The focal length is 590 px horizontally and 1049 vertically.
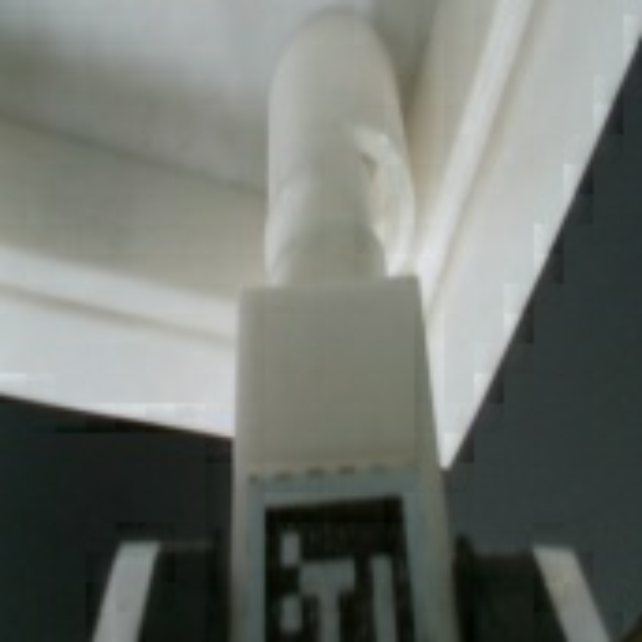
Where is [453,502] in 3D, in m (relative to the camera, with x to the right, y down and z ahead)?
(0.052, 0.040, 0.235)

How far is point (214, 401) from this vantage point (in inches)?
6.18

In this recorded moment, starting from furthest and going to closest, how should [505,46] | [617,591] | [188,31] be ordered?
1. [617,591]
2. [188,31]
3. [505,46]

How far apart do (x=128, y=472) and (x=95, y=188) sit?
3.35 inches

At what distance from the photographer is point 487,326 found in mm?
152

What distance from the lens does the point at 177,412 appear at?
0.158m

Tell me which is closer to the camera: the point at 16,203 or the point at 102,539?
the point at 16,203

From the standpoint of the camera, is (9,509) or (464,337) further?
(9,509)

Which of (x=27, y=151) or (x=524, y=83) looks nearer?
(x=524, y=83)

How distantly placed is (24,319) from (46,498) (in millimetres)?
90

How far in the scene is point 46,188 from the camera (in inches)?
5.47

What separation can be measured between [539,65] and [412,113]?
0.122ft

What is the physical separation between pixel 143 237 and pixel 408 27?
71mm

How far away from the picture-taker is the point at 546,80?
121mm

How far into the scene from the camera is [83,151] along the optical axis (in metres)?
0.147

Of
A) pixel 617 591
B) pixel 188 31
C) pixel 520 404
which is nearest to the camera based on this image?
pixel 188 31

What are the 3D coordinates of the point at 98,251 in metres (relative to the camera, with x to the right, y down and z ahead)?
(-0.052, -0.009, 0.137)

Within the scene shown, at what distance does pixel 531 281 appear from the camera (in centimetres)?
14.6

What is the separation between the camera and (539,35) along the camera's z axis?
0.383 ft

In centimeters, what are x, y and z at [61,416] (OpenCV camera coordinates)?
(-8.7, 1.8, 19.7)

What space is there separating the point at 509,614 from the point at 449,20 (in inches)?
3.32

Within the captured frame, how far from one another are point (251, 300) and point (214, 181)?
7.8 cm

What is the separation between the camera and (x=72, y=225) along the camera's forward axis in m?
0.137
